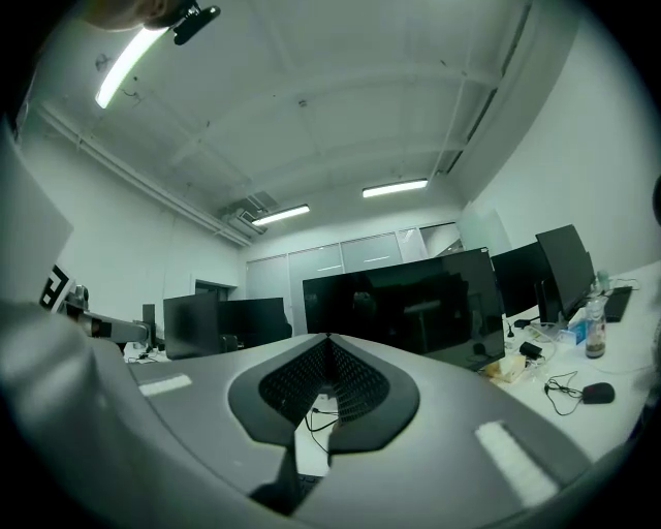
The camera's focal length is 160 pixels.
Operator: Which of the surface at x=253, y=180 and the surface at x=417, y=145 is at the greater distance from the camera?
Robot: The surface at x=253, y=180
Operator: Which is closer to the camera if you compare the surface at x=377, y=280 and the surface at x=257, y=263?
Robot: The surface at x=377, y=280
Operator: So which is further, the monitor at x=413, y=305 or the surface at x=242, y=219?
Robot: The surface at x=242, y=219
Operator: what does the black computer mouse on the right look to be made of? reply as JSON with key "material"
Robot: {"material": "plastic"}
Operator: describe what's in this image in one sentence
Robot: A fisheye view past a grey and black gripper shows a white-walled office with several dark monitors, a white desk on the right holding a mouse, a bottle and some clutter, and lights on the ceiling.
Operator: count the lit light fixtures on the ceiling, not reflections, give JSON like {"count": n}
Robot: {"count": 3}
